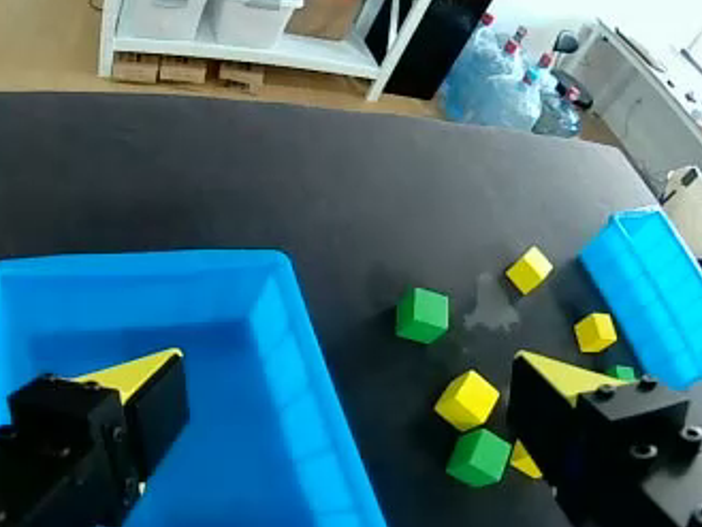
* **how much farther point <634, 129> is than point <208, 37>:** 1.26m
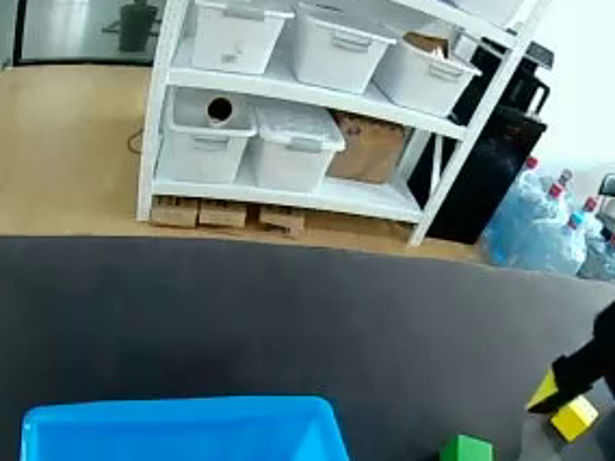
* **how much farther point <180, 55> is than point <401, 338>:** 1.00m
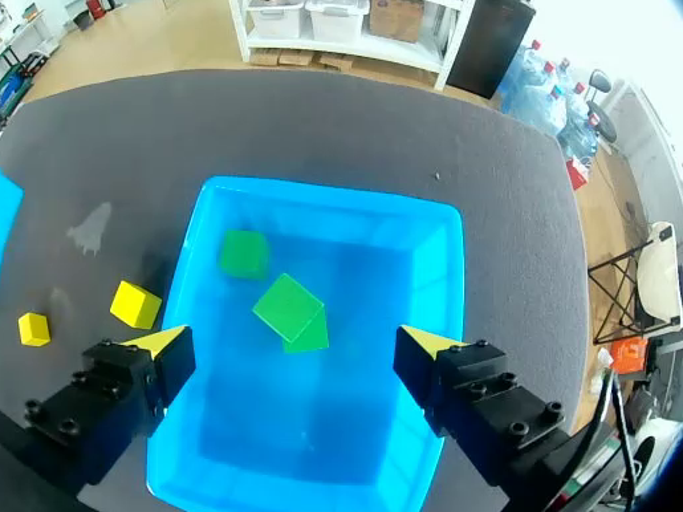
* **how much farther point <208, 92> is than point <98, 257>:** 0.07m
